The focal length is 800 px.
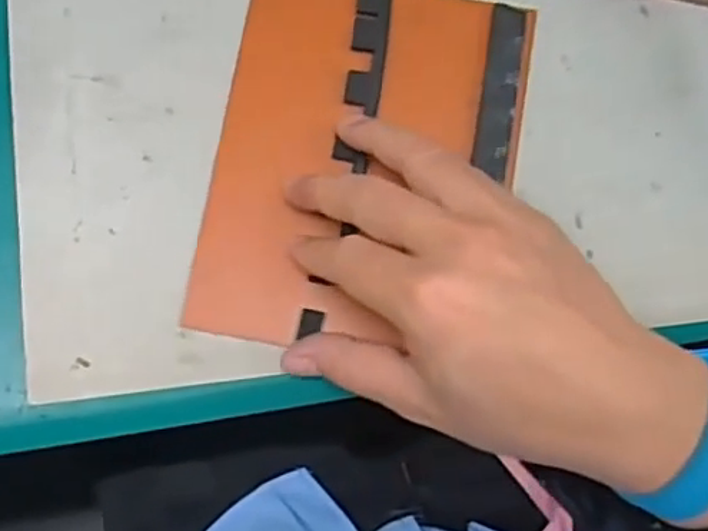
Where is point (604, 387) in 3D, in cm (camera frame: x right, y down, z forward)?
(8.3, 4.0, 27.2)

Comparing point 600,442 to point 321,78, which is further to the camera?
point 321,78

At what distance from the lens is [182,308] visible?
343mm

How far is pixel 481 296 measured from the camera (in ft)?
0.89

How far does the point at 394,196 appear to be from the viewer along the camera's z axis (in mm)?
296

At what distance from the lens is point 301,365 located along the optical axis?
327 millimetres

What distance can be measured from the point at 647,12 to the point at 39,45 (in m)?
0.28

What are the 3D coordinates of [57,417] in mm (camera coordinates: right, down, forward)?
(-124, 63, 332)

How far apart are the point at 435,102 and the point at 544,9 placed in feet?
0.23

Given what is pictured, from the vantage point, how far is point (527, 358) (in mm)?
272

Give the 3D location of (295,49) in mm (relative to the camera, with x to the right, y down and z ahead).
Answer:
(-27, -99, 362)

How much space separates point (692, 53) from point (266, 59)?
195 mm

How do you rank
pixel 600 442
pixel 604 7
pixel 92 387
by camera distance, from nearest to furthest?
pixel 600 442 → pixel 92 387 → pixel 604 7

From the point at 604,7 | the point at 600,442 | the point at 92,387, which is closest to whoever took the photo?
the point at 600,442

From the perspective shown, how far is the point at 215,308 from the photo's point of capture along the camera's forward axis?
342mm

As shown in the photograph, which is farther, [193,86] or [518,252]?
[193,86]

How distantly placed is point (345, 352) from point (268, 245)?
2.39 inches

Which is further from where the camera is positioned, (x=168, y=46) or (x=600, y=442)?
(x=168, y=46)

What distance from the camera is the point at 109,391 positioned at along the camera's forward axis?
33.5 centimetres

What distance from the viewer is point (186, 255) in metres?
0.35

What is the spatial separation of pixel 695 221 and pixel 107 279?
10.25 inches

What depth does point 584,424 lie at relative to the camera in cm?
27.5
